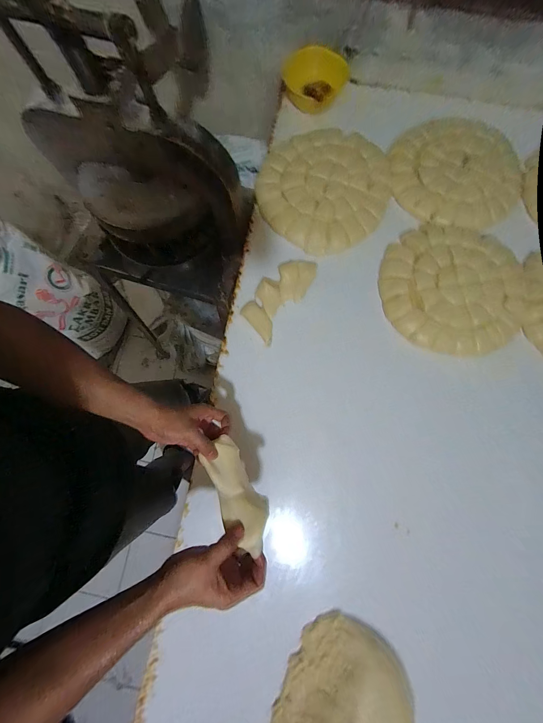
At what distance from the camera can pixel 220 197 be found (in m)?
0.60

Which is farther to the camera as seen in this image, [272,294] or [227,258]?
[227,258]

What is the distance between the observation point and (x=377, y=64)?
2.396 feet

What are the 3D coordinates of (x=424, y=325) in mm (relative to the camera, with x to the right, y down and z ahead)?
(339, -79, 616)

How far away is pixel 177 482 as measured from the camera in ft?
3.19

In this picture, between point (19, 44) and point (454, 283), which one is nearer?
point (19, 44)

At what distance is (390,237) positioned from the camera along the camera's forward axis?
0.66 m

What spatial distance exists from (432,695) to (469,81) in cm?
150.3

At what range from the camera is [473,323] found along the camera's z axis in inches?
24.09

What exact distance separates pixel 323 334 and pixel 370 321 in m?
0.11

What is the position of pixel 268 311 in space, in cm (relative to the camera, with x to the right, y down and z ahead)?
(-0.7, -11.5, 64.2)

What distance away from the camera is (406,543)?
569 millimetres

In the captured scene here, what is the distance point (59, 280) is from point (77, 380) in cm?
96.0

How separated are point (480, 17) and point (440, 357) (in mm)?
769

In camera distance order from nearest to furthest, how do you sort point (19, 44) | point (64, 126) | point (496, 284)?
point (19, 44) → point (64, 126) → point (496, 284)

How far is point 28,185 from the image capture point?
1.37m

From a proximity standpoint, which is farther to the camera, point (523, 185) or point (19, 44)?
point (523, 185)

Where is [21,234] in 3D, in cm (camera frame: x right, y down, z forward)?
(-85.5, -43.3, 95.0)

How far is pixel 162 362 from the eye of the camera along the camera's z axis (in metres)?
1.44

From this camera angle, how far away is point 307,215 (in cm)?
66.9

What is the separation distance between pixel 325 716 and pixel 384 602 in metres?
0.20

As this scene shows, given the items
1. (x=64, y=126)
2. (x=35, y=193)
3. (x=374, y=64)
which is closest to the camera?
(x=64, y=126)

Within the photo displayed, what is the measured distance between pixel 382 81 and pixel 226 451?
1.03m
